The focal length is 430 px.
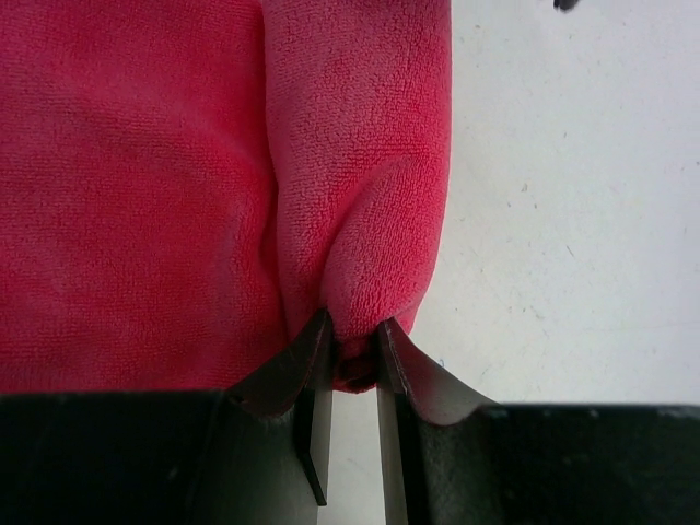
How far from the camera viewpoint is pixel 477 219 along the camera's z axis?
247mm

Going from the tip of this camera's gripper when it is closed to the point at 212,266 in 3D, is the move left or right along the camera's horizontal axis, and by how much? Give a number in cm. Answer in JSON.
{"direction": "left", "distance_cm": 5.0}

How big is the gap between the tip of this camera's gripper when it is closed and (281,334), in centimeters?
2.8

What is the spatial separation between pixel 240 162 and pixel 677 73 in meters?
0.464

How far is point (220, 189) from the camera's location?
0.152 metres

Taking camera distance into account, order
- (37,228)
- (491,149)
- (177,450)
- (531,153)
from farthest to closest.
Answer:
1. (531,153)
2. (491,149)
3. (37,228)
4. (177,450)

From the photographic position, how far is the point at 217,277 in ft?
0.493

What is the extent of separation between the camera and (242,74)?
16.1cm

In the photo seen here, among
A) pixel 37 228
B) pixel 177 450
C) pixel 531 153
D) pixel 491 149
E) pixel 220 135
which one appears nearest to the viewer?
pixel 177 450

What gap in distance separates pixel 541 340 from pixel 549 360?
16 millimetres

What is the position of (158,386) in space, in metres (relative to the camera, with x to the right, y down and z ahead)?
(-0.067, 0.039, 0.142)

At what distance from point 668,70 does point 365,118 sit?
1.378 ft

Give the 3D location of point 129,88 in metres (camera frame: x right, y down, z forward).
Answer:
(-0.075, -0.060, 0.140)

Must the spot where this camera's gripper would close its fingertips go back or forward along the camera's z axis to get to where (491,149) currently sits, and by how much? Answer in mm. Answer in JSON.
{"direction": "forward", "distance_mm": 107}

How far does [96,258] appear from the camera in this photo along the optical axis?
134mm

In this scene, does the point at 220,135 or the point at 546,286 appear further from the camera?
the point at 546,286

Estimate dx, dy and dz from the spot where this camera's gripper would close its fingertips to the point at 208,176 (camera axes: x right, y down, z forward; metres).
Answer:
(-0.051, -0.050, 0.000)

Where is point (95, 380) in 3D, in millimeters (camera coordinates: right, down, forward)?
(-82, 35, 133)

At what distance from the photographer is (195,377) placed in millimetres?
147

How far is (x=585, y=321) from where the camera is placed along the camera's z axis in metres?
0.307

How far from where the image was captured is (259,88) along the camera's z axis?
164mm

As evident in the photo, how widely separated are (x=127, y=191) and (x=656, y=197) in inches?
16.51

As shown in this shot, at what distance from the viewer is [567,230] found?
0.978 feet

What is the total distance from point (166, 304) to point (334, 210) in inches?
2.52

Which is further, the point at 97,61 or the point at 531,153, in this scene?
the point at 531,153

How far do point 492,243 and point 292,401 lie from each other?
0.678 ft

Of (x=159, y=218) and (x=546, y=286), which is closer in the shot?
(x=159, y=218)
